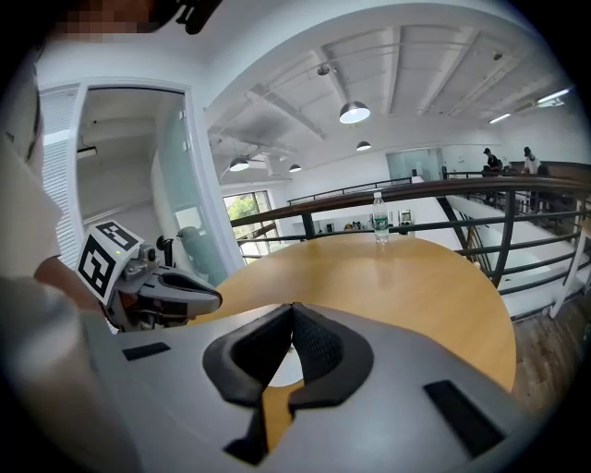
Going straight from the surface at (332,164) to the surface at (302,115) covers 108.2 in.
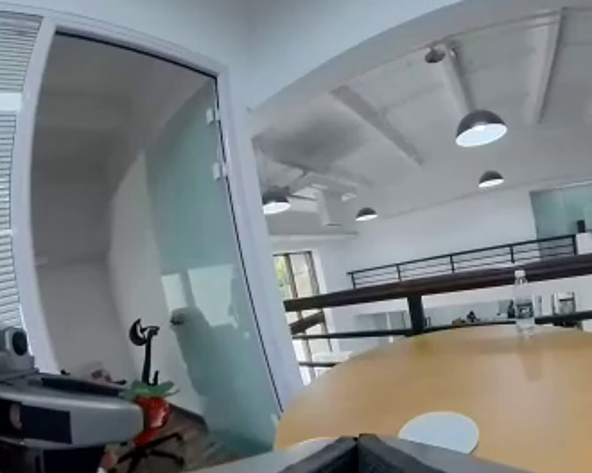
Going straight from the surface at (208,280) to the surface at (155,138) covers 50.4 in.
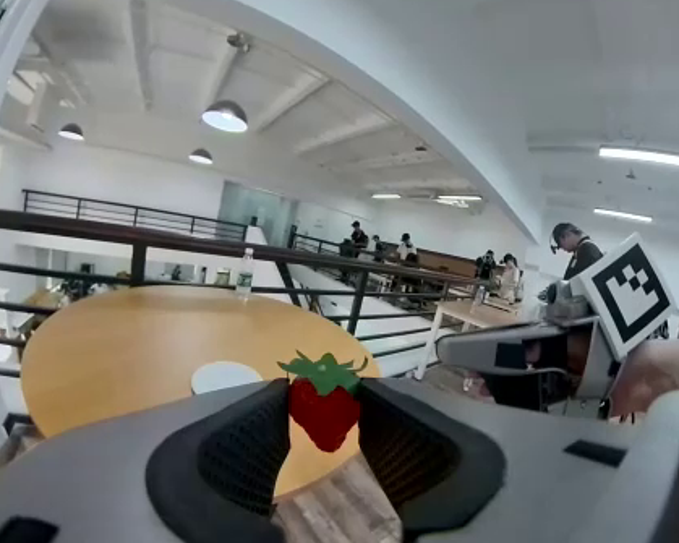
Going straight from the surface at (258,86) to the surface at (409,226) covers 212.4 in.
